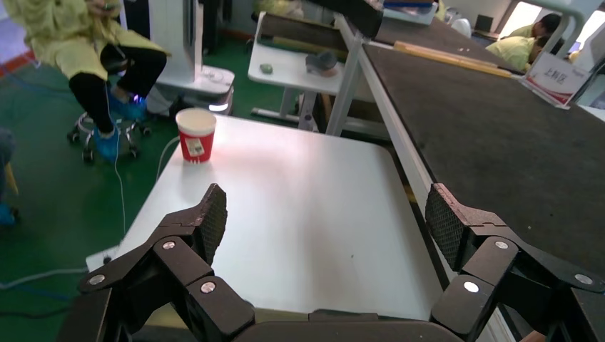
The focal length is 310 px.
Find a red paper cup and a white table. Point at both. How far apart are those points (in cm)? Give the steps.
Red paper cup: pixel (194, 135), depth ≈ 65.1 cm
White table: pixel (285, 214), depth ≈ 65.3 cm
Difference in the image plane ≈ 25.2 cm
Depth difference = 65.3 − 65.1 = 0.2 cm
Distance = √(difference in the image plane² + depth difference²) = √(25.2² + 0.2²) = 25.2 cm
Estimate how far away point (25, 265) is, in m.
1.255
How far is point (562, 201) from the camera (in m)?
0.476
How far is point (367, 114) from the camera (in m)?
1.314
